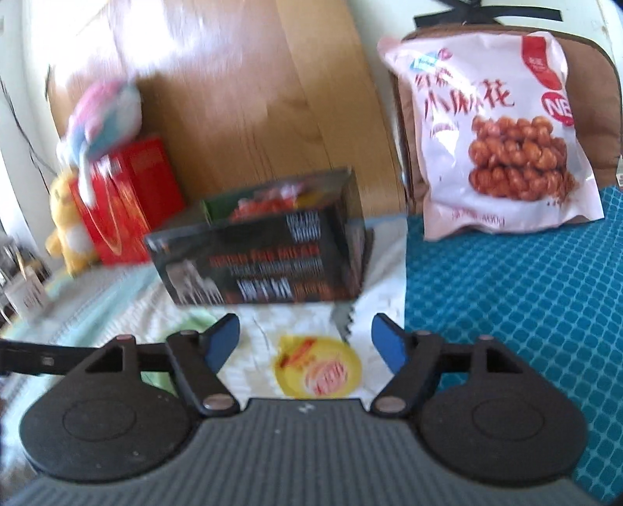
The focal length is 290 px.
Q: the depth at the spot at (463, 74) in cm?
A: 19.2
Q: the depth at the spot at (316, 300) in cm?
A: 20.8
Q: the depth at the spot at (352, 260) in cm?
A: 19.1
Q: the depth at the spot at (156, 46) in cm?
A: 31.8
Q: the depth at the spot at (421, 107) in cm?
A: 21.6
